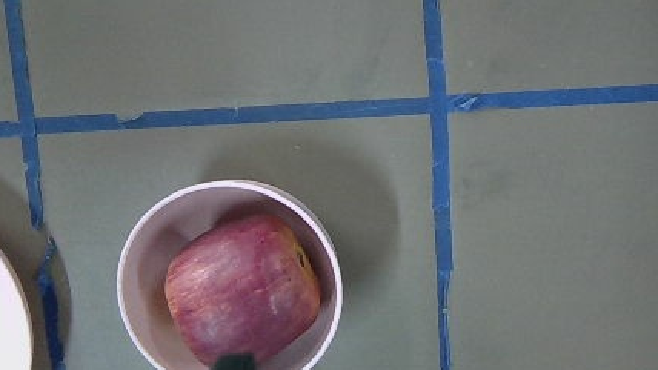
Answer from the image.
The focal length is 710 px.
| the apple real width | 7.2 centimeters. |
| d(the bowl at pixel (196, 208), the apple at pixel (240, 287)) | 6.7 centimeters. |
